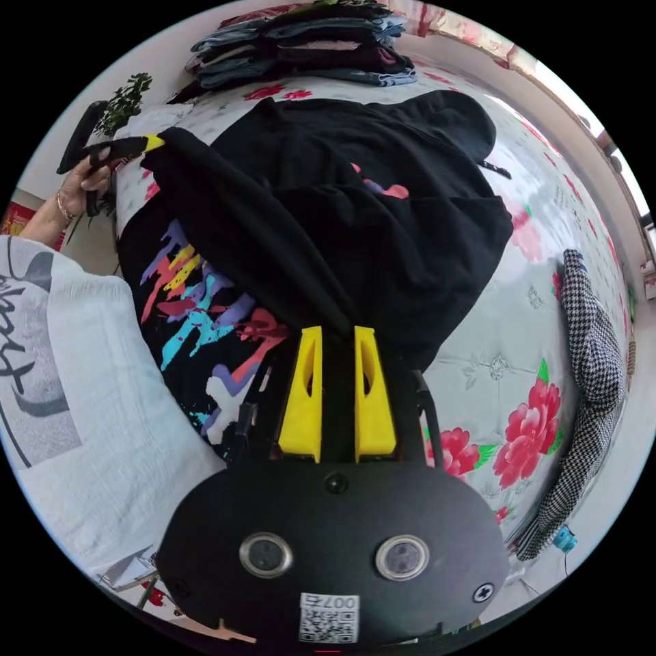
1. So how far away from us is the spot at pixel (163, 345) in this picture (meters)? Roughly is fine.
0.19
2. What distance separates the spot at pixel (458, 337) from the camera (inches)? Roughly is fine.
7
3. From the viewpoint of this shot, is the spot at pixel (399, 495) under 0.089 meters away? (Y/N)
Y
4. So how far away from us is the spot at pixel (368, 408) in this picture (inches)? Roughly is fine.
3
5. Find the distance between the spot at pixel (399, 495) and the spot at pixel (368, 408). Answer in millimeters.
35
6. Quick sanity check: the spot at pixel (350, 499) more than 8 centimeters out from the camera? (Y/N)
N
